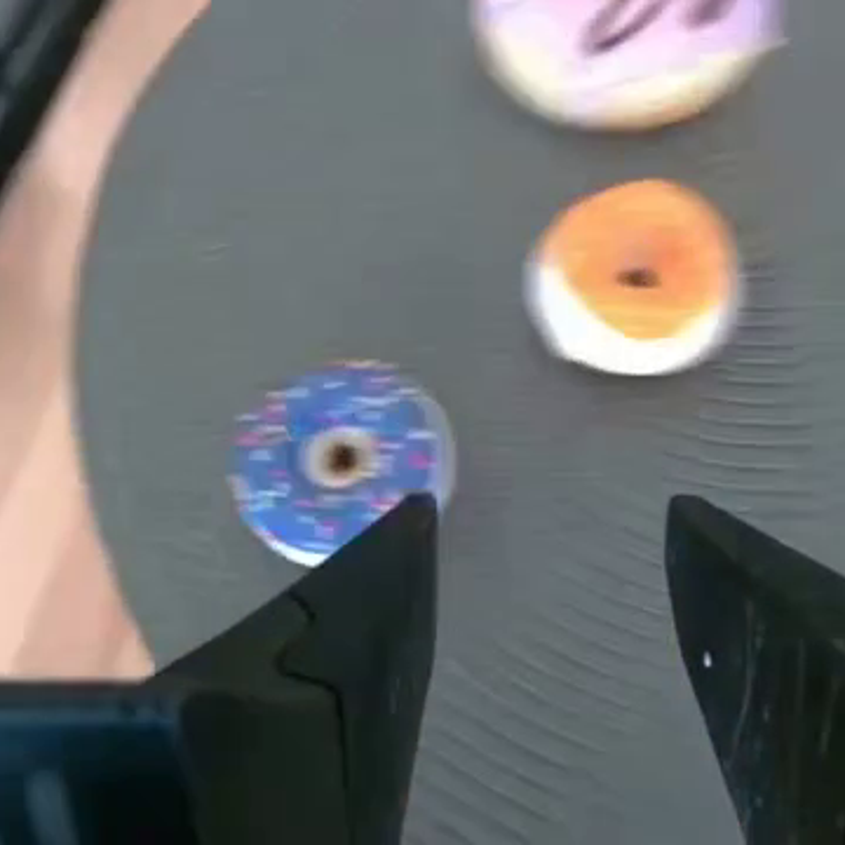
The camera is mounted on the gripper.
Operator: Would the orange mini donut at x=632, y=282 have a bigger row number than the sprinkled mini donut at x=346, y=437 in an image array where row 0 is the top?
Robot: no
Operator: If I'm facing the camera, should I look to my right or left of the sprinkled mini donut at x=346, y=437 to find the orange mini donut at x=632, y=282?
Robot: left
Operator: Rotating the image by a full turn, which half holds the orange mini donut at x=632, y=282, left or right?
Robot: right
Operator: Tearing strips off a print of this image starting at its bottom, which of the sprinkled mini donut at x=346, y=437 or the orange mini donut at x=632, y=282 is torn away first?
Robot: the sprinkled mini donut
